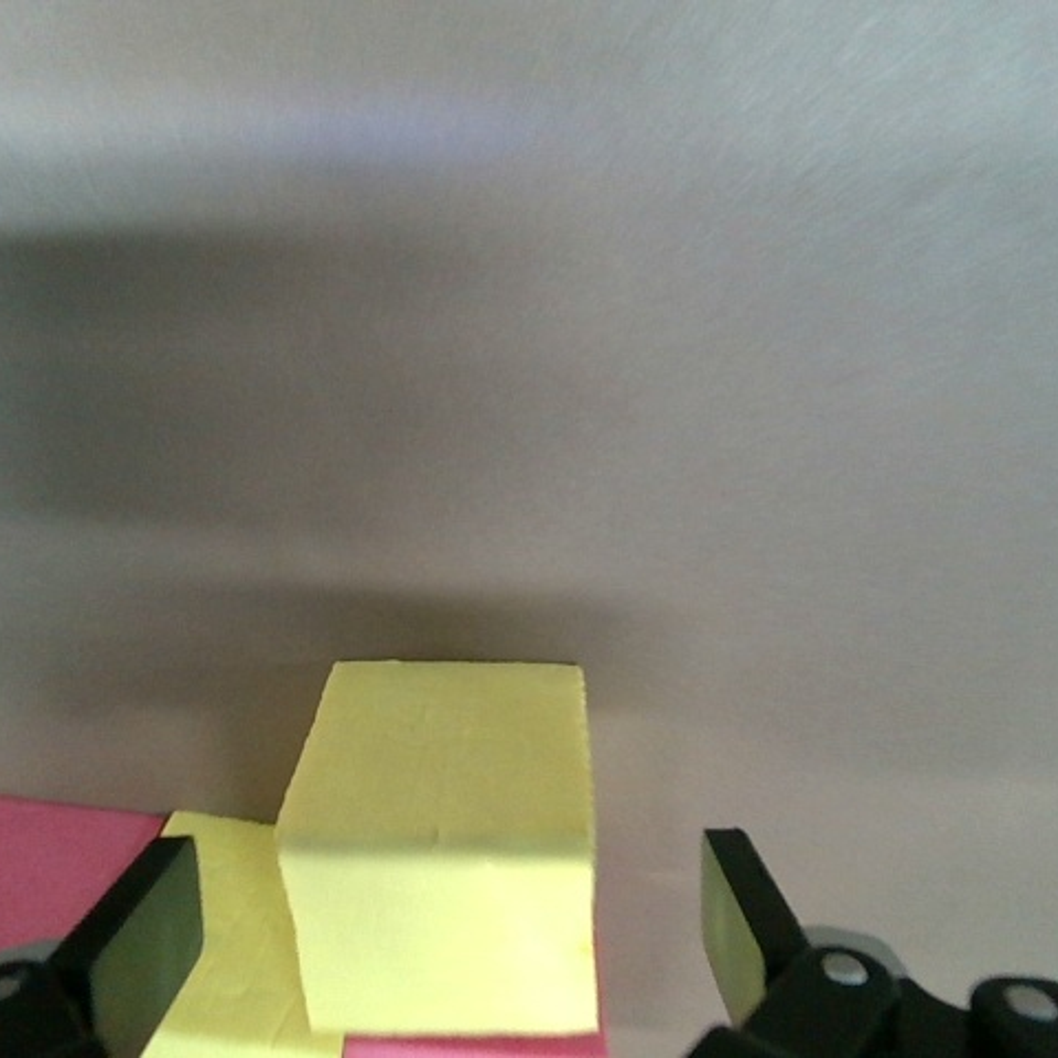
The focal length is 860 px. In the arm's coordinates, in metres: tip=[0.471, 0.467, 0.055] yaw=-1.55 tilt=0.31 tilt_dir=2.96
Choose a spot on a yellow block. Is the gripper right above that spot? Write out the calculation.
Yellow block: at (444, 843)
Going straight down, the gripper lands at: (454, 842)
Offset right in the image: about -0.001 m
Offset up in the image: about 0.004 m
Image right, in the arm's axes = (cos(yaw), sin(yaw)) = (cos(-1.55), sin(-1.55)) = (0.021, -1.000)
Image up, in the arm's axes = (-sin(yaw), cos(yaw)) = (1.000, 0.021)
Move = offset right * image right + offset up * image up = -0.001 * (0.021, -1.000) + 0.004 * (1.000, 0.021) = (0.004, 0.001) m
Target = tip + move = (0.471, 0.467) + (0.004, 0.001) = (0.475, 0.468) m
Distance to move = sqrt(0.004^2 + 0.001^2) = 0.004 m
Lined up (within 0.02 m)? 0.004 < 0.02, so yes
